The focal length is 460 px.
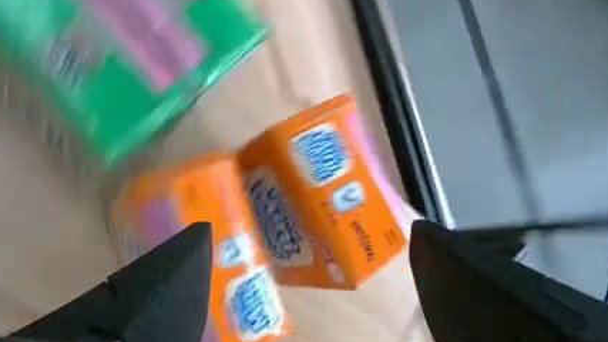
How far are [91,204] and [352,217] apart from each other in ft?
0.51

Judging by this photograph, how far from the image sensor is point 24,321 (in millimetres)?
267

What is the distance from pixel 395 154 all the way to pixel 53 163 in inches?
11.25

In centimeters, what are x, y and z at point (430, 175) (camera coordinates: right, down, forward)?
(11.3, 0.4, 42.6)

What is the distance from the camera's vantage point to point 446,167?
167.4 cm

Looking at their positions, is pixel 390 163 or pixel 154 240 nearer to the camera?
pixel 154 240

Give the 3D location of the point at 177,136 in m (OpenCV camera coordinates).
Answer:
(-0.079, -0.022, 0.285)

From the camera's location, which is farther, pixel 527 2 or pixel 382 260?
pixel 527 2

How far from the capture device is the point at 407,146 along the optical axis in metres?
0.42

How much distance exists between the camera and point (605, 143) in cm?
218.3

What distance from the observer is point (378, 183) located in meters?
0.20

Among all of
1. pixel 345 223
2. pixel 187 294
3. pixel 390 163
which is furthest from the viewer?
pixel 390 163

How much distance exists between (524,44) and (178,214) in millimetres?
2176

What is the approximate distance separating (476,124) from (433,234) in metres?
1.81

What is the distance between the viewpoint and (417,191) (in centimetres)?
42.2

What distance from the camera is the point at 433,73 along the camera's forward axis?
67.72 inches

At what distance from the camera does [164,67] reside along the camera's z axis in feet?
0.53

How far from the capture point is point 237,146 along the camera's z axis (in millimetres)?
304

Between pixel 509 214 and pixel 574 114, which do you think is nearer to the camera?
pixel 509 214

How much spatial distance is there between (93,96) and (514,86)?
2039mm

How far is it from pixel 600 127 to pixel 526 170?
59.0 centimetres

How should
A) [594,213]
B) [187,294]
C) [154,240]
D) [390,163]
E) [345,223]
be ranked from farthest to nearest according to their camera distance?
[594,213] > [390,163] > [345,223] > [154,240] > [187,294]

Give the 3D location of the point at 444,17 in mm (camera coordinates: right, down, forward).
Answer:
(539, -589, 1802)
